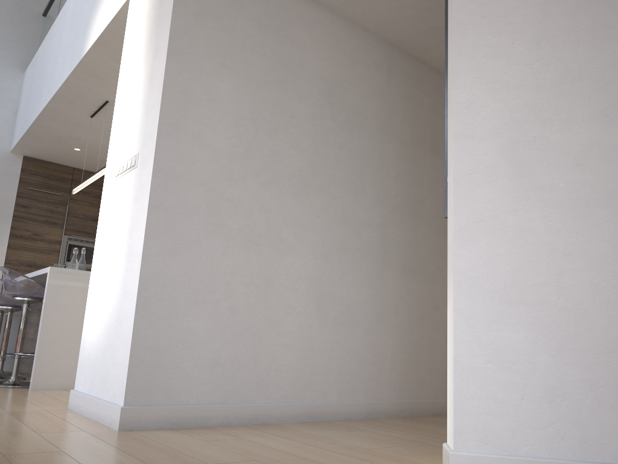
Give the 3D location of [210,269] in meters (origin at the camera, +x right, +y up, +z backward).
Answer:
(-0.49, -0.18, -2.65)

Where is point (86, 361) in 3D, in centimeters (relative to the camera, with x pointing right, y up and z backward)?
(-117, -68, -281)

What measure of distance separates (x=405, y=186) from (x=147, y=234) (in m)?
1.86

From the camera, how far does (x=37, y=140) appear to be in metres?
6.06

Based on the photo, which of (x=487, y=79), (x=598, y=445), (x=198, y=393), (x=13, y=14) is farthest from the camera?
(x=13, y=14)

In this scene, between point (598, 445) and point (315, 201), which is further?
point (315, 201)

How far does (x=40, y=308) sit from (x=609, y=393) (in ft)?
14.7

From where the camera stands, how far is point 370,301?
3.30 m

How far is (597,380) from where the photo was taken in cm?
169

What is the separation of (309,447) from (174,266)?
1024mm

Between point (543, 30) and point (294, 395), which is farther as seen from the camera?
point (294, 395)

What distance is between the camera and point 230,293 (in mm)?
2700

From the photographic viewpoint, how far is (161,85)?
8.64 ft

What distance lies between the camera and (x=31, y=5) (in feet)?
22.6

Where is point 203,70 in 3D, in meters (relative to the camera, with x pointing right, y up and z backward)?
(-0.55, 0.83, -2.77)

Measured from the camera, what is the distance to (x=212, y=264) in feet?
8.72

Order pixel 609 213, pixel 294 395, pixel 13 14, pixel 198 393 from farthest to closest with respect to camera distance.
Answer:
pixel 13 14
pixel 294 395
pixel 198 393
pixel 609 213

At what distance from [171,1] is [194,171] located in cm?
89

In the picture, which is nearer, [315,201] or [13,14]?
[315,201]

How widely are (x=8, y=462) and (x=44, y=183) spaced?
19.0ft

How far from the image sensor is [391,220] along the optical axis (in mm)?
3517

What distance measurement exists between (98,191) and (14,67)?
70.9 inches

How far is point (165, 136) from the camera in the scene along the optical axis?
2.59m
